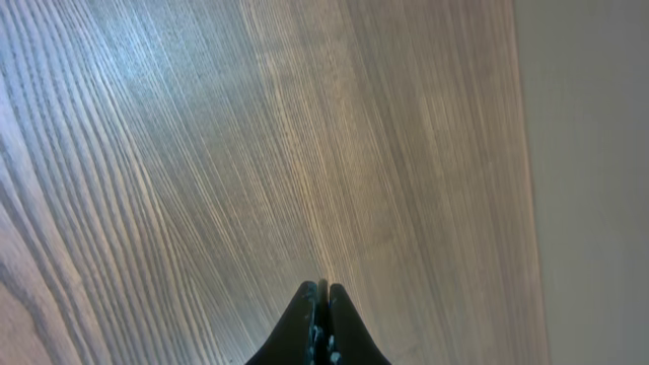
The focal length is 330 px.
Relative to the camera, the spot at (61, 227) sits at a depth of 0.246 m.
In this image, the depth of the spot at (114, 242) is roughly 0.262 m.
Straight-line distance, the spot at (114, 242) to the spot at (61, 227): 0.037 m.
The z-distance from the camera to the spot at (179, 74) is 0.271 m.
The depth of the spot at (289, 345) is 0.060 m.
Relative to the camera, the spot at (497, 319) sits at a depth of 0.515 m.
